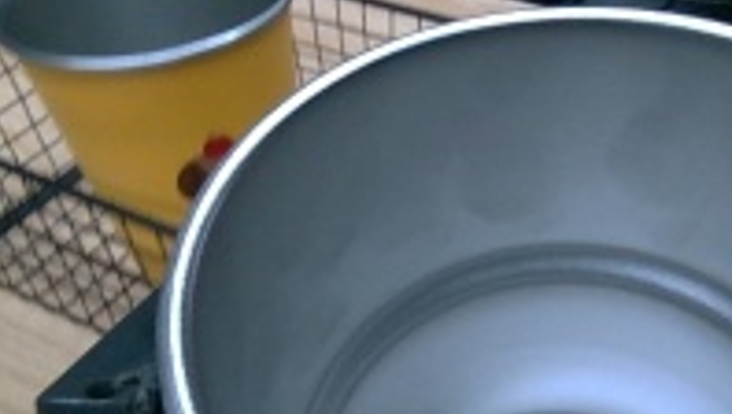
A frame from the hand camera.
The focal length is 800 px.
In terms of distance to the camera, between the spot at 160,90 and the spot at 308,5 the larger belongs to the spot at 308,5.
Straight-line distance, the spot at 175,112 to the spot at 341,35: 243 mm.
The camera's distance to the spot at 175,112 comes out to 235 mm.
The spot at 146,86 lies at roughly 228 mm from the camera.
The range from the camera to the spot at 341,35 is 465 mm.
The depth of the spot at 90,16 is 285 mm.
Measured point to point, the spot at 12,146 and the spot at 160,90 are 204 mm apart.
